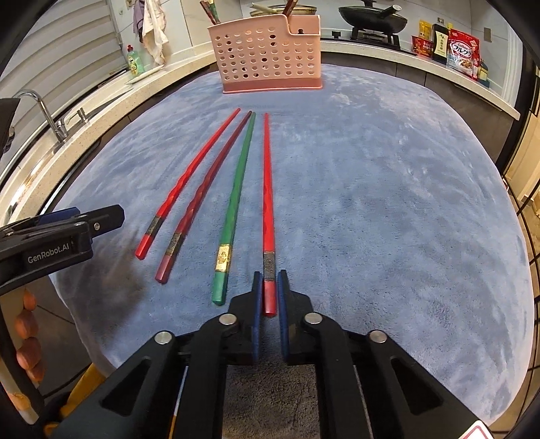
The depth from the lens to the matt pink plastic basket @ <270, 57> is 26.0 cm.
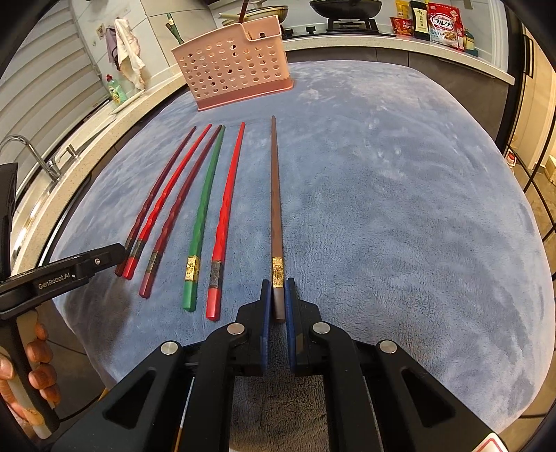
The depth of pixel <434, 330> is 8.8 cm.
